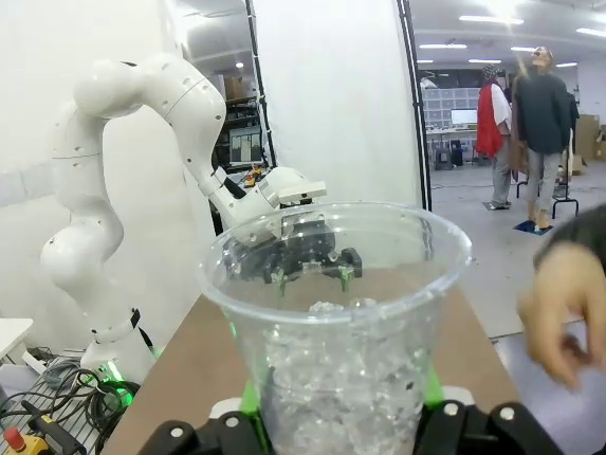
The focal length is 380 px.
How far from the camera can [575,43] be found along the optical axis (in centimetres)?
476.1

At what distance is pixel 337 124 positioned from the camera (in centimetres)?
213.1

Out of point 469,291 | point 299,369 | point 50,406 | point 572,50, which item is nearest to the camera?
point 299,369

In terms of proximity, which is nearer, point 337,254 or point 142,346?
point 337,254

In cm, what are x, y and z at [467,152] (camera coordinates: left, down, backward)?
(-269.3, -125.3, -572.8)

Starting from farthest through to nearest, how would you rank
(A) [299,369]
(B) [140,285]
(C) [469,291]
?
(C) [469,291]
(B) [140,285]
(A) [299,369]

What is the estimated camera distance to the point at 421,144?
2.186 metres

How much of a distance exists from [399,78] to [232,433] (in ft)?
7.457

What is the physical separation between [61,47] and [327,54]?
4.775 feet

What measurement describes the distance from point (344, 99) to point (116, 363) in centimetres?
183.5

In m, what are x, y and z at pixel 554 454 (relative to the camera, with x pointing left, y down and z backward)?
(-0.064, 0.057, -0.068)

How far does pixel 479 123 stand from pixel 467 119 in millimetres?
1989

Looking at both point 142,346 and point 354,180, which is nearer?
point 142,346

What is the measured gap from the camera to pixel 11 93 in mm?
1548

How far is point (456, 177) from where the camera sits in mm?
5428

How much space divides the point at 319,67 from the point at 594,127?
6.446 m

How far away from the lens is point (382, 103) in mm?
2110

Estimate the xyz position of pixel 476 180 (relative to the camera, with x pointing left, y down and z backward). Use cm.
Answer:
(-251.6, -71.1, -508.7)

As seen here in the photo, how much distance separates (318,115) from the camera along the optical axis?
2.116 metres

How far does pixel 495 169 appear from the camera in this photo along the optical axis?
390.5cm

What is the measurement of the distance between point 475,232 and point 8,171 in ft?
12.045

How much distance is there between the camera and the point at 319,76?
2.059 m
